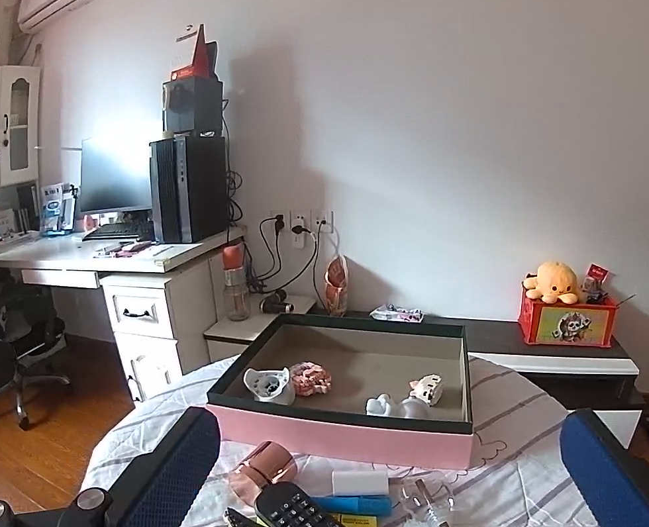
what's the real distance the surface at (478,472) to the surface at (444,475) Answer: 4 cm
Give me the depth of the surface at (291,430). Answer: 39 cm
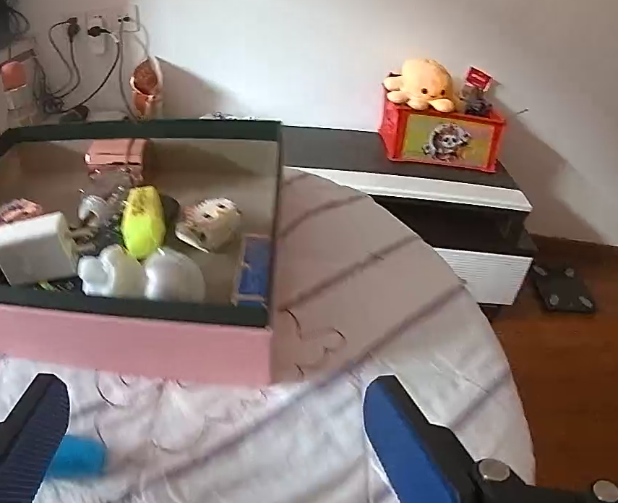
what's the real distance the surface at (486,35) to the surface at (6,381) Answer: 139 cm
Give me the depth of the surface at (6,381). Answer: 21 cm
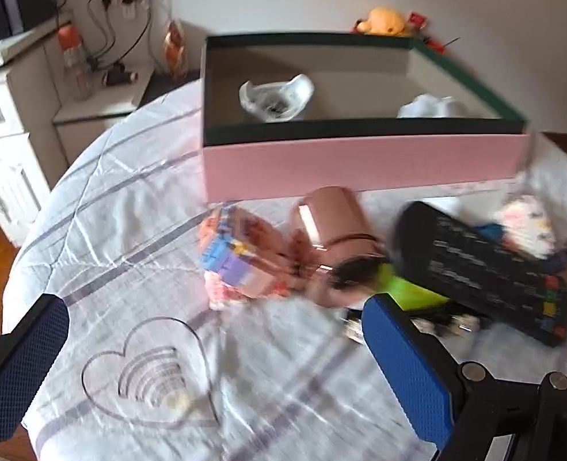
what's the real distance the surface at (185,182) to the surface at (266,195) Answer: 6 cm
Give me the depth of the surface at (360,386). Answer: 15 cm
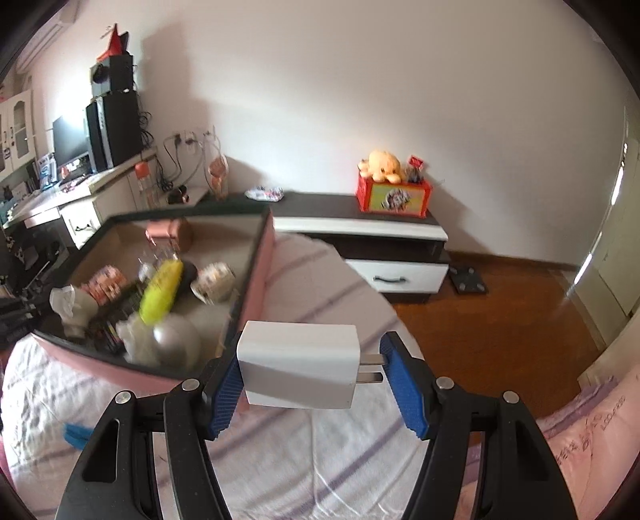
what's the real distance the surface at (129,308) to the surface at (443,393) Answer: 27 cm
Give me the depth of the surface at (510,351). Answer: 95 cm
